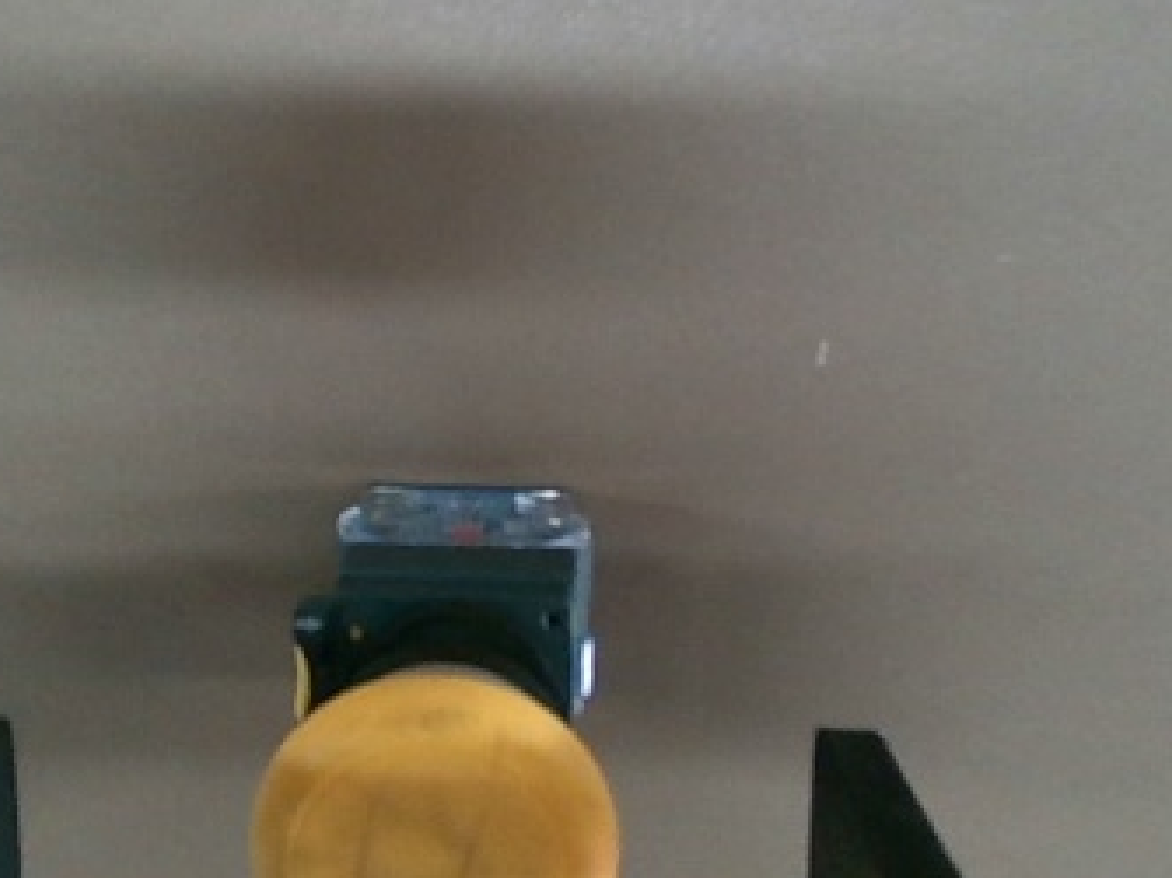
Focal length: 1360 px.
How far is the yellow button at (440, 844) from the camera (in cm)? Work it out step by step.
Real span ≈ 3.7 cm
Endpoints: (253, 844), (617, 844)
Span in pixels = 617 − 253 = 364 px
Distance from the camera = focal length × real span / span in pixels = 1360 × 3.7 / 364 = 13.8 cm
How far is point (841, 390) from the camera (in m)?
0.21
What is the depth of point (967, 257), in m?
0.21
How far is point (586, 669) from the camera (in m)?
0.20
